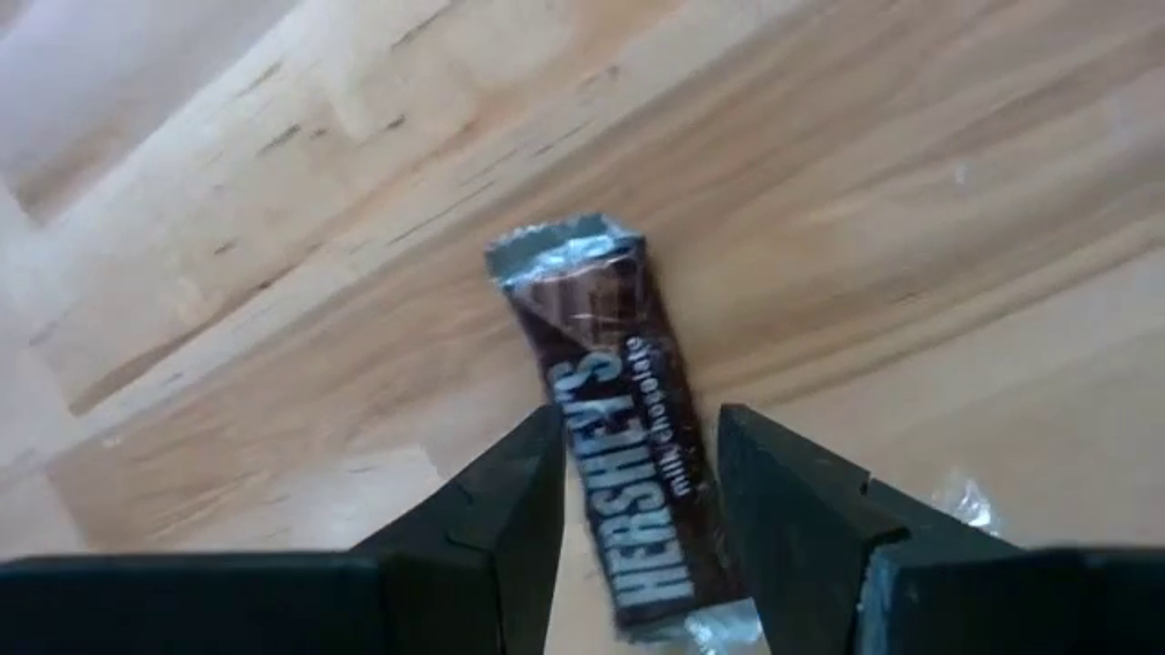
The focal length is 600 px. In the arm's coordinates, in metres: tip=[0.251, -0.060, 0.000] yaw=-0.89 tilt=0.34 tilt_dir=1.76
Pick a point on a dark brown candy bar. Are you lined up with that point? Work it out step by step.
Dark brown candy bar: pixel (619, 437)
Where the gripper would land: (661, 414)
Gap right in the picture ~ -0.008 m
Gap up in the picture ~ -0.005 m
Picture right, in the arm's axes = (cos(yaw), sin(yaw)) = (cos(-0.89), sin(-0.89)) = (0.629, -0.777)
Picture up, in the arm's axes = (-sin(yaw), cos(yaw)) = (0.777, 0.629)
Move = gap right * picture right + gap up * picture up = -0.008 * (0.629, -0.777) + (-0.005) * (0.777, 0.629) = (-0.009, 0.003) m
New position = tip + move = (0.251, -0.060) + (-0.009, 0.003) = (0.242, -0.057) m
Length of the move = sqrt((-0.009)**2 + 0.003**2) = 0.009 m
Lined up (within 0.02 m)? 0.009 < 0.02, so yes
